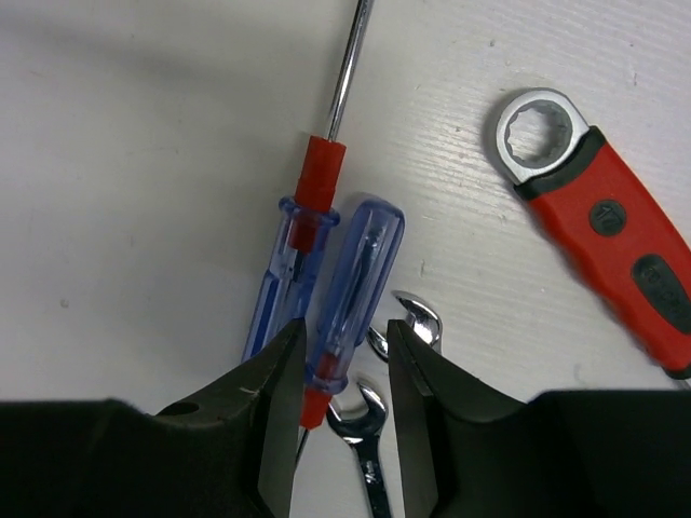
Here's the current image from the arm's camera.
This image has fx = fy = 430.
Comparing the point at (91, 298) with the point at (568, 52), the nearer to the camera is the point at (568, 52).
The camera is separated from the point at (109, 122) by 17 cm.
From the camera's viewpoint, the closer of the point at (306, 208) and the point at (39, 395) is the point at (306, 208).
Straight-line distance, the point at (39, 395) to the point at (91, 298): 7 cm.
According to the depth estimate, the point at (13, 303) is 19 cm from the camera.
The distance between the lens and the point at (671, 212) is 16 cm.
